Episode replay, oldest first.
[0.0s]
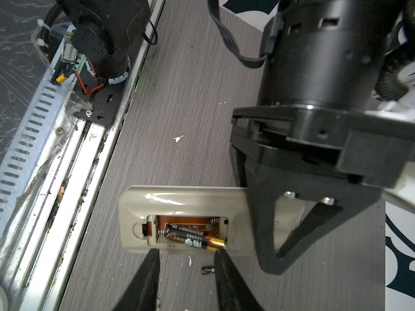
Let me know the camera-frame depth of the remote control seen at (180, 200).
around 11.7 cm

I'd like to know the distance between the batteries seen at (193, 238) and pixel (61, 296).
around 26.1 cm

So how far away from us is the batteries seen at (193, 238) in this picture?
around 11.8 cm

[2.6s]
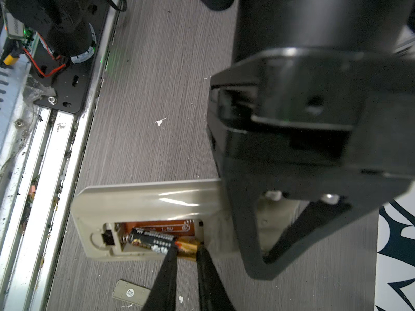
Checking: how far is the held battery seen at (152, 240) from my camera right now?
around 9.5 cm

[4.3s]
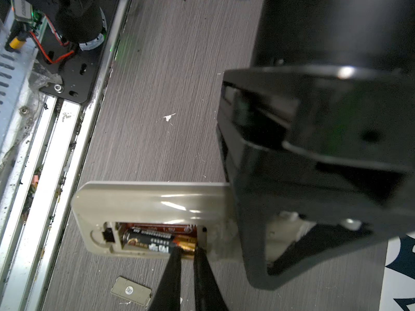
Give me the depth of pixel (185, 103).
around 29.5 cm

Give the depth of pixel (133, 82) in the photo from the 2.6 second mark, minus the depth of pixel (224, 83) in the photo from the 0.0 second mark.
-11.0 cm

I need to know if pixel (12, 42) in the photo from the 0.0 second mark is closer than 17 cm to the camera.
no

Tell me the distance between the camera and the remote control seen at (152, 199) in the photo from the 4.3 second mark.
around 8.6 cm

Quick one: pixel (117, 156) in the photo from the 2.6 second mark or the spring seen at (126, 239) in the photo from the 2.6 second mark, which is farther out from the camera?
pixel (117, 156) in the photo from the 2.6 second mark

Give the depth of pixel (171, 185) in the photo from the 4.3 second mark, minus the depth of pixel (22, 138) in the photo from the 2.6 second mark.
-11.9 cm

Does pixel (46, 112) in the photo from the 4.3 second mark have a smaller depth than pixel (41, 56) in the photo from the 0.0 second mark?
yes

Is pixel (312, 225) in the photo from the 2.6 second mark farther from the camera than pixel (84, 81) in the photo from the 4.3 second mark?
no

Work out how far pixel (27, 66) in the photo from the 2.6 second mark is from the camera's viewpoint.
around 21.7 cm

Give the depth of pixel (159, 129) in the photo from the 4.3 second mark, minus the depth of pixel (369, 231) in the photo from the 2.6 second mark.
-22.0 cm

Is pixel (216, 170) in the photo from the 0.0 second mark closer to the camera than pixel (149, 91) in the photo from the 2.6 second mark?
no

